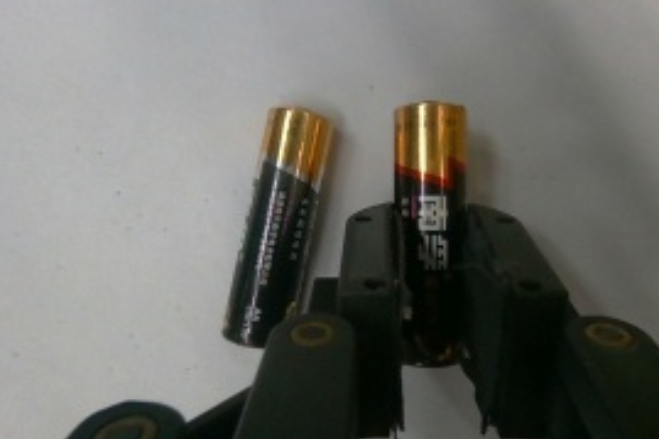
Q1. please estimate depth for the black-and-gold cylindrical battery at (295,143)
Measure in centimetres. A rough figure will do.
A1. Close to 11 cm.

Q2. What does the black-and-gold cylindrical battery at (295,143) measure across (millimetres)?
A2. Somewhere near 14 mm.

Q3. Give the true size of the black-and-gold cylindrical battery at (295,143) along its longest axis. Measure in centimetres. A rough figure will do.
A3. Looks like 5 cm.

